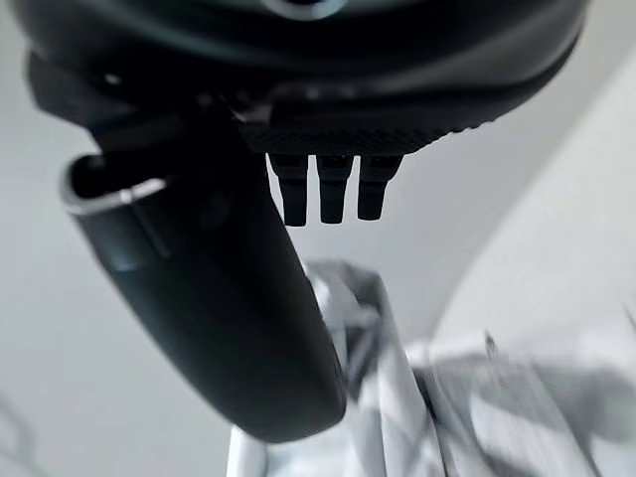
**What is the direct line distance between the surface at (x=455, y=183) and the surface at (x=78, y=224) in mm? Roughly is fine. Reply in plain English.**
The surface at (x=455, y=183) and the surface at (x=78, y=224) sit about 498 mm from each other.

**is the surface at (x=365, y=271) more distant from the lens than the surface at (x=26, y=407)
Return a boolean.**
False

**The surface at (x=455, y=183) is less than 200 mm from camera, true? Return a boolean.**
False

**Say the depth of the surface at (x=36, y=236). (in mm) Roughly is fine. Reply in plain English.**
The photo places the surface at (x=36, y=236) at a depth of 502 mm.

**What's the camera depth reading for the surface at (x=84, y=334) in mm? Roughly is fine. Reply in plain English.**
Seen from the camera, the surface at (x=84, y=334) lies at a depth of 512 mm.

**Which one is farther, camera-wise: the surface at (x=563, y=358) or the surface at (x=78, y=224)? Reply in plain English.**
Of the surface at (x=563, y=358) and the surface at (x=78, y=224), the one with the larger depth is the surface at (x=563, y=358).

